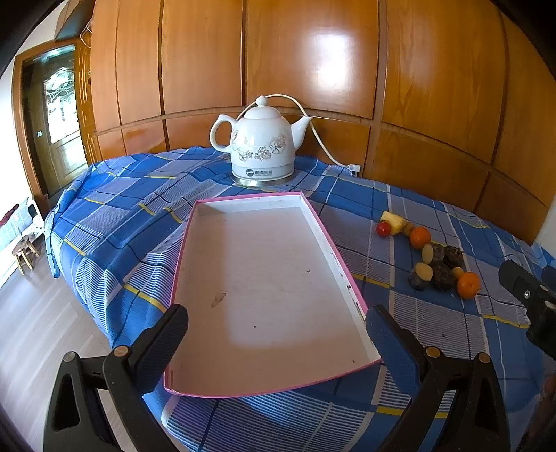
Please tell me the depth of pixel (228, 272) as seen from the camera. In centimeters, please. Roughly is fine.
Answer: 26 cm or so.
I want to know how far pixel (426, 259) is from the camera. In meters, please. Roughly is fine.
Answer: 0.28 m.
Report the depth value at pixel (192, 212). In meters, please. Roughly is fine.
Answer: Pixel (192, 212) sits about 0.32 m away.
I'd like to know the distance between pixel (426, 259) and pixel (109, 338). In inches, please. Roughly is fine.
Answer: That's roughly 18 in.
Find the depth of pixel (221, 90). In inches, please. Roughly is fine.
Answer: Somewhere near 21 in.
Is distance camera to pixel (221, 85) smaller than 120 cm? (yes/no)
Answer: Yes.
